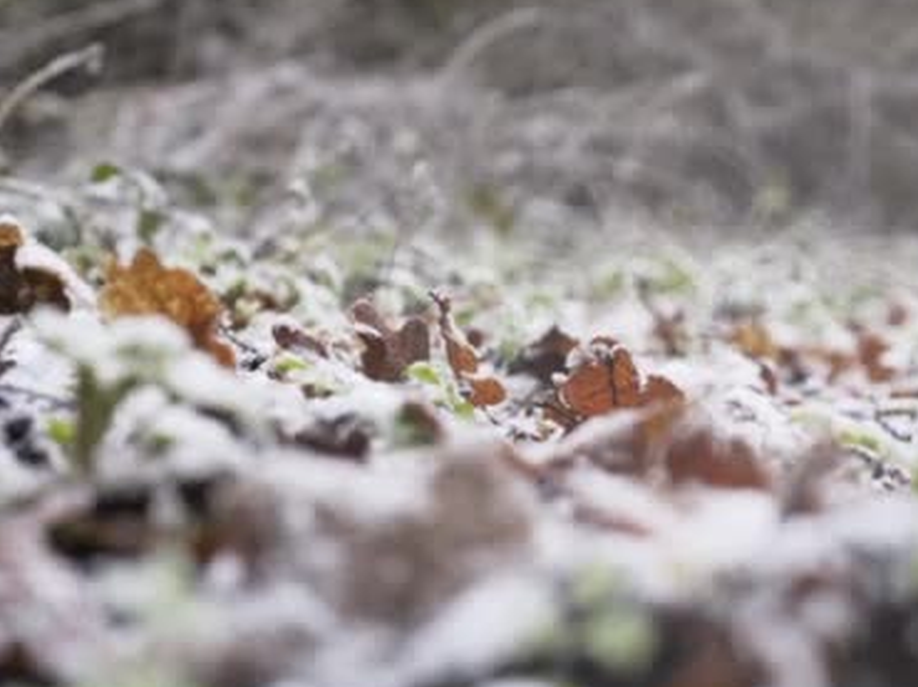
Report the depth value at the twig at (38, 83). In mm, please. 1109
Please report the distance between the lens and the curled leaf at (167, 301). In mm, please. 706
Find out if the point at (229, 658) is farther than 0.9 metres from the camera No.
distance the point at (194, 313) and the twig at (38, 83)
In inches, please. 17.7
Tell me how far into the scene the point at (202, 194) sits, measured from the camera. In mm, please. 1528
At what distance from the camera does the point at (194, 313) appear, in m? 0.705
